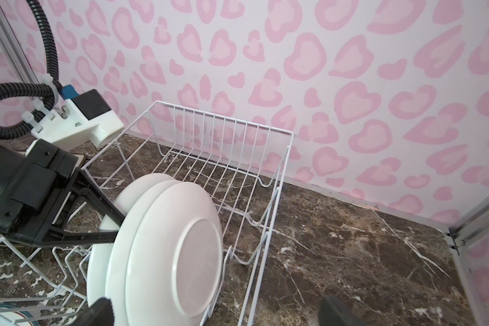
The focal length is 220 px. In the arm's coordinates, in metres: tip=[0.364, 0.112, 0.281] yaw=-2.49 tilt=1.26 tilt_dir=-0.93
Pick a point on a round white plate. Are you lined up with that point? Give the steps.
Round white plate: pixel (116, 269)
Going straight down, the gripper lands: below the image
Error right in the image ≈ -0.089 m
Error up in the image ≈ 0.060 m
Image right, in the arm's axes = (cos(yaw), sin(yaw)) = (cos(-2.49), sin(-2.49)) = (-0.795, -0.606)
Image up, in the arm's axes = (-sin(yaw), cos(yaw)) = (0.606, -0.795)
Move = error right × image right + error up × image up = -0.089 × (-0.795, -0.606) + 0.060 × (0.606, -0.795) = (0.107, 0.006) m
New position = tip + move = (0.364, 0.112) + (0.107, 0.006) = (0.471, 0.118) m
Length of the move = √(0.107² + 0.006²) = 0.107 m
Lined up (within 0.02 m)? 0.107 ≥ 0.02, so no
